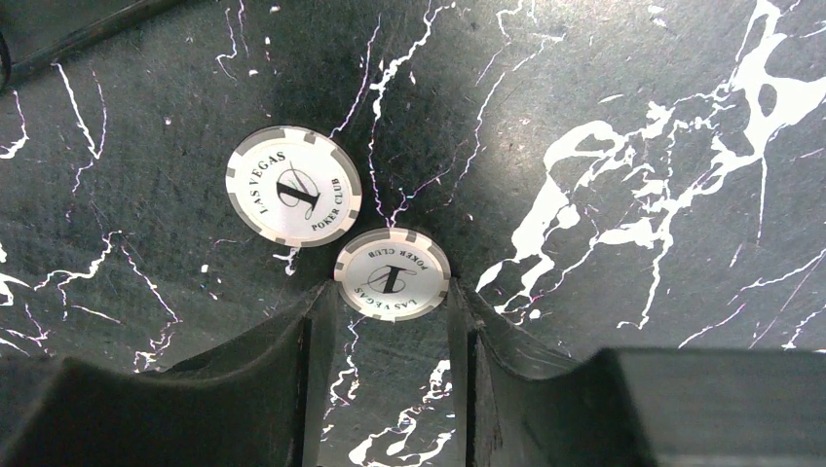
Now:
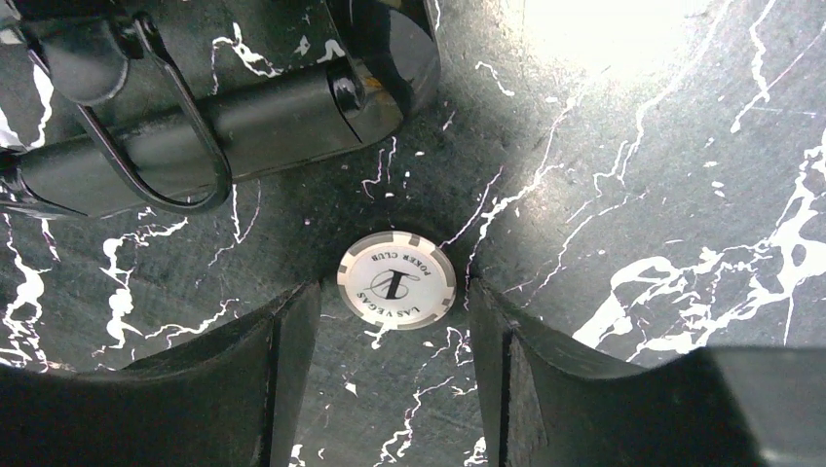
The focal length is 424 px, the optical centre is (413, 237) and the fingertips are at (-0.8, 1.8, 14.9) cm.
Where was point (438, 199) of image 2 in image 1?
[313, 72]
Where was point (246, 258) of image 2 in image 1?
[113, 177]
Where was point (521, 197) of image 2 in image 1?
[413, 57]
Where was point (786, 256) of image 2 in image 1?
[752, 103]
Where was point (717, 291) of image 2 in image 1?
[673, 160]
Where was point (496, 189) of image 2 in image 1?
[379, 48]
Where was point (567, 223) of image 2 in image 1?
[476, 86]
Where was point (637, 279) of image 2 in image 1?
[575, 154]
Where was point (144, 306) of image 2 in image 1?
[19, 251]
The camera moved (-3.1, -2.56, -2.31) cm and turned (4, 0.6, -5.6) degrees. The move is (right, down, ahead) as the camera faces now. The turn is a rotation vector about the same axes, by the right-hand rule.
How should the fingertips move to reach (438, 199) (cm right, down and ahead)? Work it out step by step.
In image 1: (313, 72)
Lens distortion: small
Corrected for the turn = (313, 72) rotated by (-4, -0.6, 5.6) degrees = (326, 96)
Disparity in x = 326 − 438 = -112 px
Pixels from centre = 326 − 413 = -87 px
Depth = (focal length × move right − pixels from centre × move ahead) / disparity = (424 × (-3.1) − (-87) × (-2.31)) / (-112) = (-1314.4 − 200.97) / (-112) = -1515.37 / (-112) = 13.5 cm
Right of the camera = (x − centre x) × depth / focal length = (438 − 413) × 13.5 / 424 = 0.8 cm
Down from the camera = (y − centre y) × depth / focal length = (199 − 237) × 13.5 / 424 = -1.2 cm
From the fingertips = (right, down, depth) − fingertips = (0.8, -1.2, 13.5) − (-0.8, 1.8, 14.9) = (1.6, -3.0, -1.4) cm
Would the fingertips close on that exact spot? no
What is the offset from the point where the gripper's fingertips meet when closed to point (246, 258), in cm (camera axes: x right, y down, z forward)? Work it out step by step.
In image 1: (113, 177)
Lens distortion: small
Corrected for the turn = (113, 177) rotated by (-4, -0.6, 5.6) degrees = (115, 178)
Disparity in x = 115 − 246 = -131 px
Pixels from centre = 115 − 413 = -298 px
Depth = (focal length × move right − pixels from centre × move ahead) / disparity = (424 × (-3.1) − (-298) × (-2.31)) / (-131) = (-1314.4 − 688.38) / (-131) = -2002.78 / (-131) = 15.3 cm
Right of the camera = (x − centre x) × depth / focal length = (246 − 413) × 15.3 / 424 = -6.0 cm
Down from the camera = (y − centre y) × depth / focal length = (258 − 237) × 15.3 / 424 = 0.8 cm
From the fingertips = (right, down, depth) − fingertips = (-6.0, 0.8, 15.3) − (-0.8, 1.8, 14.9) = (-5.2, -1.0, 0.4) cm
Would the fingertips close on that exact spot? no
